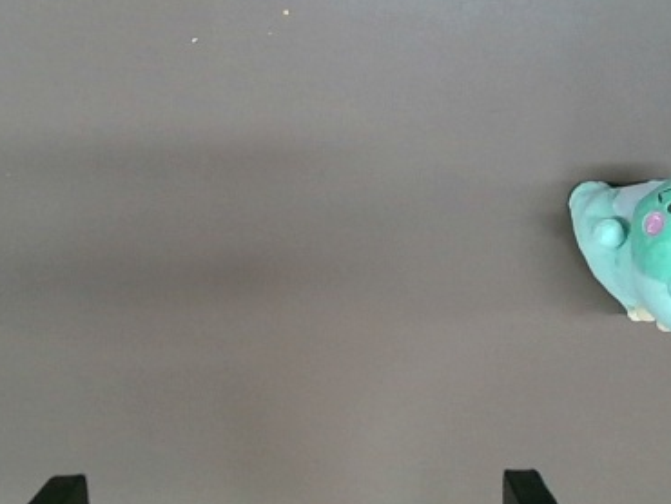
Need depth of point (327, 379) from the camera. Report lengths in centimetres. 67.4 cm
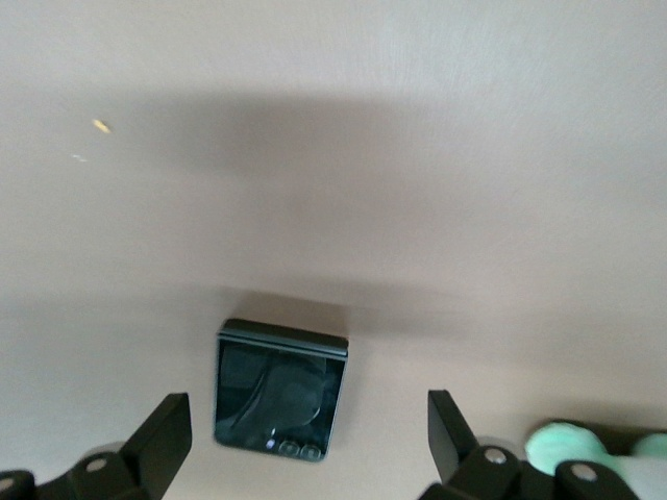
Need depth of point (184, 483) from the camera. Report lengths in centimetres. 28.3 cm
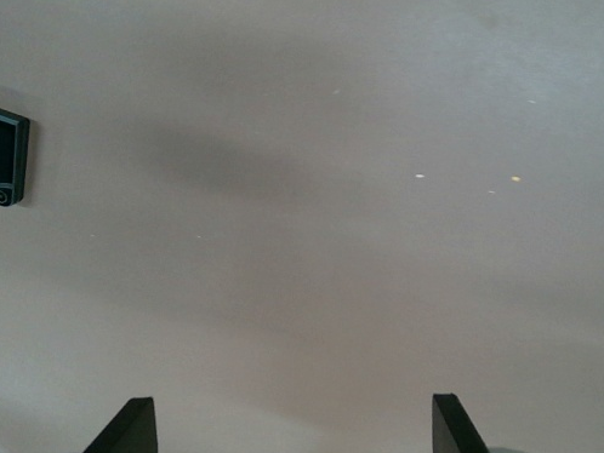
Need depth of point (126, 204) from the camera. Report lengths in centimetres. 43.6 cm
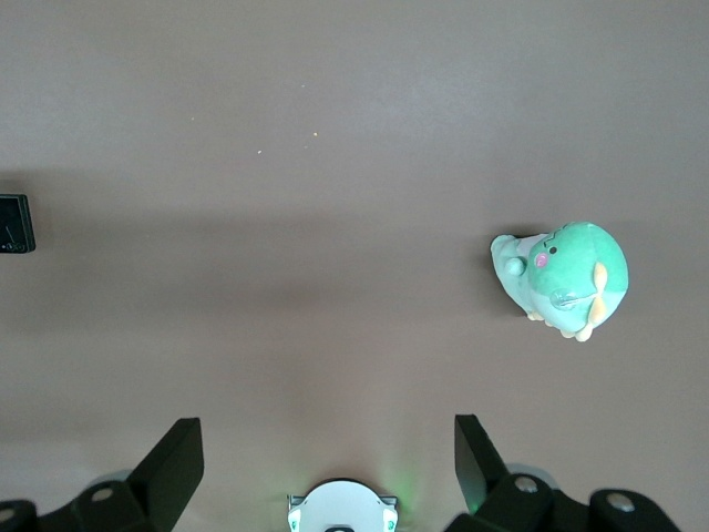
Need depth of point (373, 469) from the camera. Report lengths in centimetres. 72.4 cm
